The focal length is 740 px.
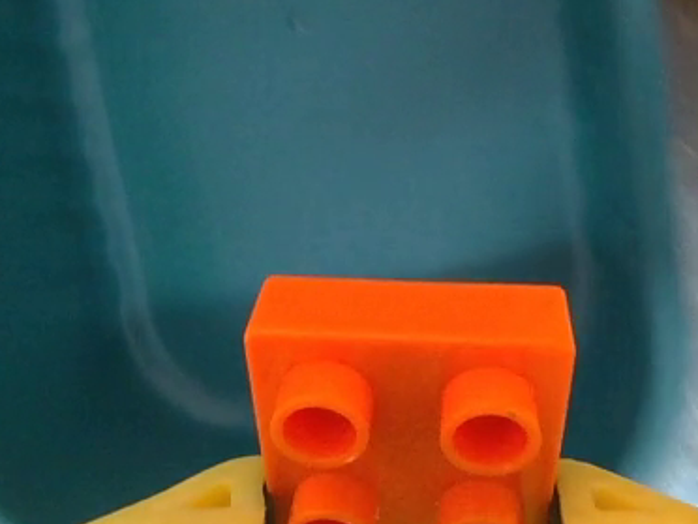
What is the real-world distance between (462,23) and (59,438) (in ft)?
0.473

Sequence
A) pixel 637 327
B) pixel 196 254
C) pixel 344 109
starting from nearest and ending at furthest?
pixel 637 327
pixel 344 109
pixel 196 254

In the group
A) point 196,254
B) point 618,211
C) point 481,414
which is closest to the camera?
point 481,414

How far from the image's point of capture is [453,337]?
0.071 m

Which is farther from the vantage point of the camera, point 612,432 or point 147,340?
point 147,340

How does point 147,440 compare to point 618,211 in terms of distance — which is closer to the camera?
point 618,211

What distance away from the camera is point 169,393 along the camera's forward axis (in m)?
0.222

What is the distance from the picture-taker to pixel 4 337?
0.188 meters

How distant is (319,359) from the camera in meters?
0.074

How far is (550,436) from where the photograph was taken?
0.244ft

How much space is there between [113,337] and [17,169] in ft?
0.176

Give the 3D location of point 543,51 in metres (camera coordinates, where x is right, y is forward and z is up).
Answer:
(0.047, 0.173, 0.051)

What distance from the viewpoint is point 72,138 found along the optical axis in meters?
0.212

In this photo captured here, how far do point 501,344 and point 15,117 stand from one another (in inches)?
6.63

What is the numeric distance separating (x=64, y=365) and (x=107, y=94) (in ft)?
0.249

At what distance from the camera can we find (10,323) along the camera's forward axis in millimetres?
191

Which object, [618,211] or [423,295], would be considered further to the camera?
[618,211]

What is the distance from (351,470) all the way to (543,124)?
0.397ft

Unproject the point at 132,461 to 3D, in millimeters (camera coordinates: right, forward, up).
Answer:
(-56, 199, -51)

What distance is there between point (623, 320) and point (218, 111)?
121 millimetres

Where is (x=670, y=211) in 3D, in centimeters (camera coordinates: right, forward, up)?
(5.2, 11.4, 0.8)

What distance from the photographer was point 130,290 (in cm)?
22.2

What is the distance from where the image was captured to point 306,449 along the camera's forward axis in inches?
2.99
